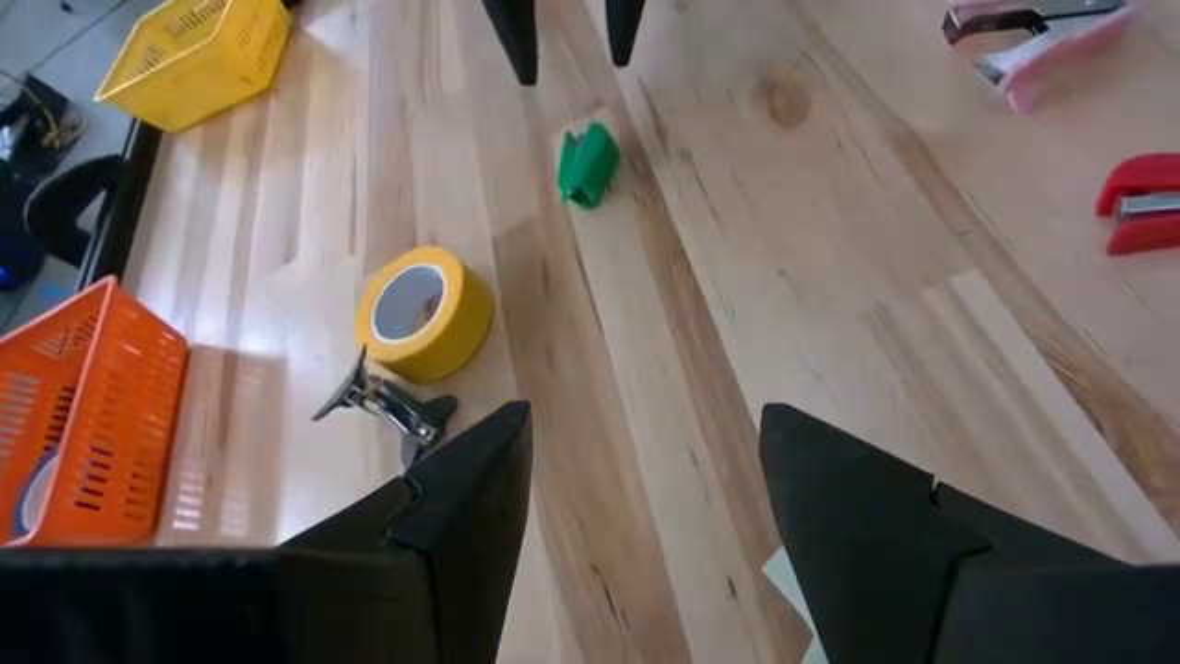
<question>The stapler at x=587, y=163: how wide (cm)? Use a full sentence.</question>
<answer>To fit around the stapler at x=587, y=163, the fingers should spread 2.8 cm.</answer>
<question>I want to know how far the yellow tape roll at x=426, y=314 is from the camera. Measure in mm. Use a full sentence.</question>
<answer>The yellow tape roll at x=426, y=314 is at a depth of 271 mm.</answer>
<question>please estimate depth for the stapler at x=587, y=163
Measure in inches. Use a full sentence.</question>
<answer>Measured from the camera, the stapler at x=587, y=163 is 11.1 in away.</answer>
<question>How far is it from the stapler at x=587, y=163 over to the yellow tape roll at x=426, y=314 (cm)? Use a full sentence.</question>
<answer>The estimated distance from the yellow tape roll at x=426, y=314 to the stapler at x=587, y=163 is 10.2 cm.</answer>
